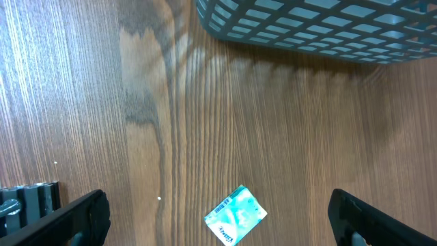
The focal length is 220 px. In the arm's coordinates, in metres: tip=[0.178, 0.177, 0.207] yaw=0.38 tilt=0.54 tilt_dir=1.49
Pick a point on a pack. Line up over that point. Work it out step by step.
Pack: pixel (235, 215)
Going straight down, the gripper lands at: (177, 150)
Offset right in the image: about 0.080 m
Offset up in the image: about -0.089 m
Image right, in the arm's axes = (cos(yaw), sin(yaw)) = (cos(0.38), sin(0.38)) = (0.929, 0.371)
Image up, in the arm's axes = (-sin(yaw), cos(yaw)) = (-0.371, 0.929)
Move = offset right * image right + offset up * image up = 0.080 * (0.929, 0.371) + (-0.089) * (-0.371, 0.929) = (0.107, -0.053) m
New position = tip + move = (0.178, 0.177) + (0.107, -0.053) = (0.285, 0.124) m
Distance to move = sqrt(0.107^2 + (-0.053)^2) = 0.119 m
Lined up already (within 0.02 m)? 0.119 >= 0.02, so no
